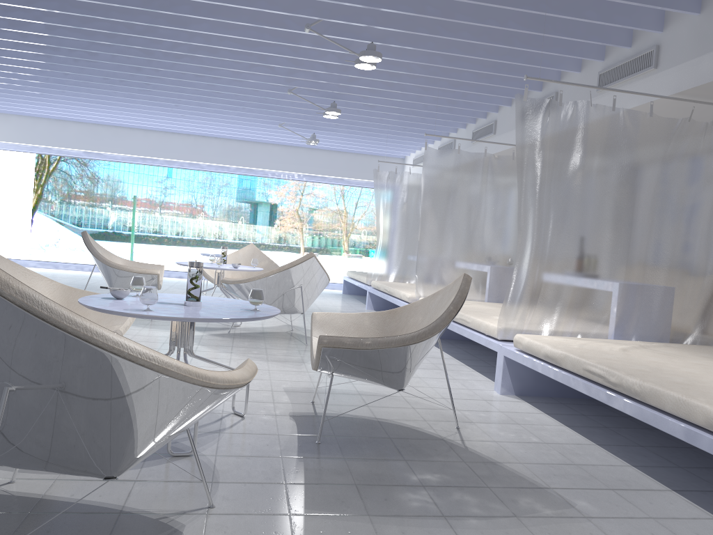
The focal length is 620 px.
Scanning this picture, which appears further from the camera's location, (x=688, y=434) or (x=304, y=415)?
(x=304, y=415)

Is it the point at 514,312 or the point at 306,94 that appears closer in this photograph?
the point at 514,312

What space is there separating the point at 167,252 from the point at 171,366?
11254 millimetres

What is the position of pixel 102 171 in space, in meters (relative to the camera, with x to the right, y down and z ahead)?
(-4.89, -1.84, 11.89)

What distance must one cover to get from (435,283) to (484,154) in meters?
1.37

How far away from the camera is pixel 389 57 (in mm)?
5263

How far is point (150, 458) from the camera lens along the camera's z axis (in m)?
2.28

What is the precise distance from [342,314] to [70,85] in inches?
230

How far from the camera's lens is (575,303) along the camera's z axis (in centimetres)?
394

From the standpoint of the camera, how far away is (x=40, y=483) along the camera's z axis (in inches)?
78.2

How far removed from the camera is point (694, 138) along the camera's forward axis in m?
4.03

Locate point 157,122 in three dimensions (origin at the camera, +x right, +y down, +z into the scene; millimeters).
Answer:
(-3110, -2263, 9627)

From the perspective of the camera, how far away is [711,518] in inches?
85.5

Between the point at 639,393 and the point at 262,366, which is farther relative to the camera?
the point at 262,366

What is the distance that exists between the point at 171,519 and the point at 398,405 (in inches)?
68.2

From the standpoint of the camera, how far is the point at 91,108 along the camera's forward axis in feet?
28.9

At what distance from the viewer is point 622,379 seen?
8.64ft

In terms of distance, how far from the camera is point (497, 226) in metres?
6.14

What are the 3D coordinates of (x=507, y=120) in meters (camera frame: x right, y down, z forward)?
(1.62, -1.59, 6.65)

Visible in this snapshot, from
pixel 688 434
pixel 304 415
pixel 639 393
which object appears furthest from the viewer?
pixel 304 415

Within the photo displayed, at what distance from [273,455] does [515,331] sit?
2005mm

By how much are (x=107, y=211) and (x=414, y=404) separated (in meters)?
10.1

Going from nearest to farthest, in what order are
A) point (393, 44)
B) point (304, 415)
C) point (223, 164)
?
point (304, 415)
point (393, 44)
point (223, 164)
